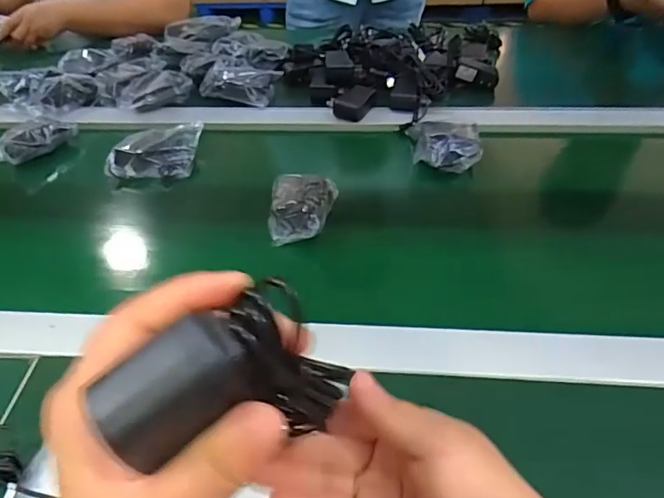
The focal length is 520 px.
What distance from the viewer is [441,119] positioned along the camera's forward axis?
79.1 centimetres

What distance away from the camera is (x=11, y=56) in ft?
3.56

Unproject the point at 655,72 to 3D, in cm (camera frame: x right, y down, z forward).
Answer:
(69.2, -38.0, 117.9)

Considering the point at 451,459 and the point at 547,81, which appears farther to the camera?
the point at 547,81

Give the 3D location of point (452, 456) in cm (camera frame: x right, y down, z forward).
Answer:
(4.9, 8.6, 21.8)

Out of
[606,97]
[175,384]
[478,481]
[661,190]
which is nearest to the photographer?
[175,384]

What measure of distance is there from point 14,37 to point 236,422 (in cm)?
116.3

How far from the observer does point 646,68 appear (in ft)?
3.91

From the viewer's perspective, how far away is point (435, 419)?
0.23 metres

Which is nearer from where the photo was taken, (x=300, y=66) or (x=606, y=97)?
(x=300, y=66)

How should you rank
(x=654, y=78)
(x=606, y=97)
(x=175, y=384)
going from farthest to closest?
(x=654, y=78)
(x=606, y=97)
(x=175, y=384)

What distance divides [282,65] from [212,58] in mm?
128

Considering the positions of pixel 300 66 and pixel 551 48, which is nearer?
pixel 300 66

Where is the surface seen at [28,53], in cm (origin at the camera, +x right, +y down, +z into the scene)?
(-68.8, -44.4, 111.7)

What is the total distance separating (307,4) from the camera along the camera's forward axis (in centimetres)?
122.3

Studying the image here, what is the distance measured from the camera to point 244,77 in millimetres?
836

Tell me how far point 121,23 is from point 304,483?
1123 millimetres

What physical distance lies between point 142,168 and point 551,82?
2.946 feet

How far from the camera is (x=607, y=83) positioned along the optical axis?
1069 mm

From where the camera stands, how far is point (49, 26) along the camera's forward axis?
1.03m

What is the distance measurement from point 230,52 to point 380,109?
13.21 inches

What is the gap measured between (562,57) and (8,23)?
3.784 ft

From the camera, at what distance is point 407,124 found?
792 millimetres
